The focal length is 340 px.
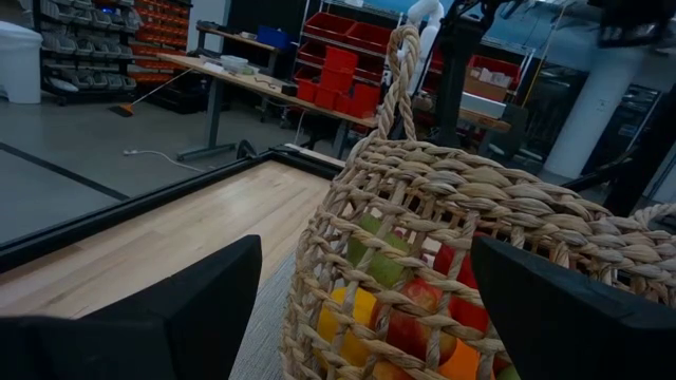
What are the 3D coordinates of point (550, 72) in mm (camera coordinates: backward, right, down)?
(-4234, 2622, -1513)

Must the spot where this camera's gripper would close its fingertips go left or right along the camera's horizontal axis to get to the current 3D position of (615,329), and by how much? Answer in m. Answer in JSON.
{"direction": "right", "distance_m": 0.036}

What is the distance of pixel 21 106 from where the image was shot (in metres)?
3.093

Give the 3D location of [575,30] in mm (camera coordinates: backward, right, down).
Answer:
(-4052, 2804, -1957)

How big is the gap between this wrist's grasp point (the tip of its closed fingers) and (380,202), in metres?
0.093

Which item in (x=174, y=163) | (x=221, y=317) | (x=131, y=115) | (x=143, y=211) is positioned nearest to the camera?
(x=221, y=317)

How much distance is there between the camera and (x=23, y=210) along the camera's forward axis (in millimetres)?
1770

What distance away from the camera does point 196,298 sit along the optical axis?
6.7 centimetres

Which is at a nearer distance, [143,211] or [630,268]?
[630,268]

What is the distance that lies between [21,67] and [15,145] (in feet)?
3.659

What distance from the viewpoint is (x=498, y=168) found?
18.5 cm

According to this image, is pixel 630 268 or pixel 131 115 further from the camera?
pixel 131 115

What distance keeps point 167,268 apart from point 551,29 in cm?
498.0

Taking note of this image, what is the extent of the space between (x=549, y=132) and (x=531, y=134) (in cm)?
21.1

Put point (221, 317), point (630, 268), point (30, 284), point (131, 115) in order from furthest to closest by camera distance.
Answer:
point (131, 115) → point (30, 284) → point (630, 268) → point (221, 317)

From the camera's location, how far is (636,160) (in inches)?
25.91

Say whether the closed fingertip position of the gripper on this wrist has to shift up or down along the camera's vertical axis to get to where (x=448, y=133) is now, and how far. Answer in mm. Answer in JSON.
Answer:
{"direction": "up", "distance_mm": 135}

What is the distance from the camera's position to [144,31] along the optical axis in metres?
4.021

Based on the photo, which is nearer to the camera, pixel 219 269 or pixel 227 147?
pixel 219 269

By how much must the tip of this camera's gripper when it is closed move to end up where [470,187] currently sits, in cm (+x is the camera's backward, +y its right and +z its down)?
(-7.1, 5.8, -2.2)

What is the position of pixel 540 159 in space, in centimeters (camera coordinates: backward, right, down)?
(-449.9, 263.8, -44.2)

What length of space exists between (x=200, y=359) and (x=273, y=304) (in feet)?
1.099

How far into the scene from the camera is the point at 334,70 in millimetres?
2302

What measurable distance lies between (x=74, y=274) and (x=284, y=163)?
0.539 metres

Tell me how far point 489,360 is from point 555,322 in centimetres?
9.4

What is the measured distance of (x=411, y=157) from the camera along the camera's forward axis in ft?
0.701

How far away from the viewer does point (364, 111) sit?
239.5 cm
